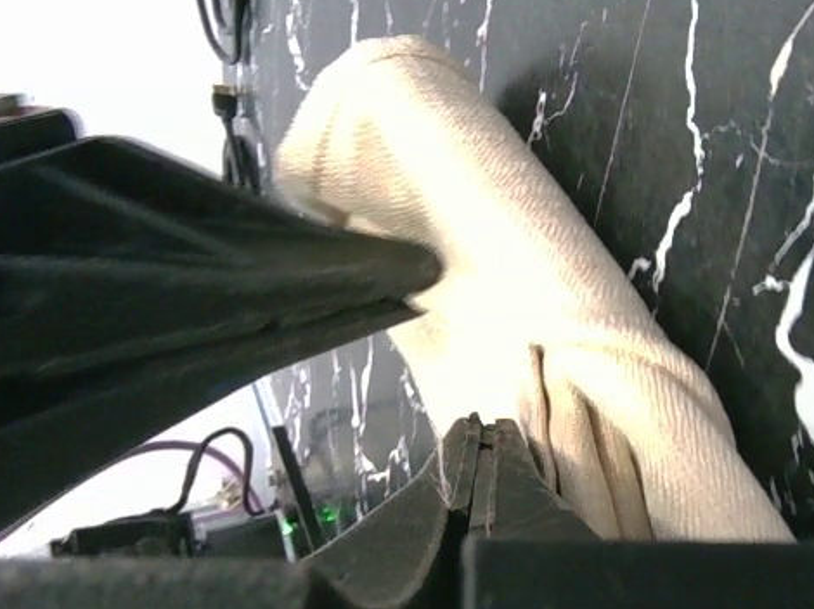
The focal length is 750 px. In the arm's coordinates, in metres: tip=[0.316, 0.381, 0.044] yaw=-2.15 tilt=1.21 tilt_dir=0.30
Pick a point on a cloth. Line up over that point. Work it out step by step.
Cloth: at (537, 346)
Going straight down, the gripper lands at: (481, 433)
Gap right in the picture ≈ 0.018 m
Gap up in the picture ≈ 0.021 m
Picture right, in the arm's axes = (cos(yaw), sin(yaw)) = (cos(-2.15), sin(-2.15)) = (-0.547, -0.837)
Picture up, in the arm's axes = (-sin(yaw), cos(yaw)) = (0.837, -0.547)
Move = gap right * picture right + gap up * picture up = 0.018 * (-0.547, -0.837) + 0.021 * (0.837, -0.547) = (0.008, -0.027) m
New position = tip + move = (0.316, 0.381) + (0.008, -0.027) = (0.324, 0.354) m
Distance to move = sqrt(0.008^2 + (-0.027)^2) = 0.028 m
Lined up before moving (within 0.02 m)? 0.028 >= 0.02, so no
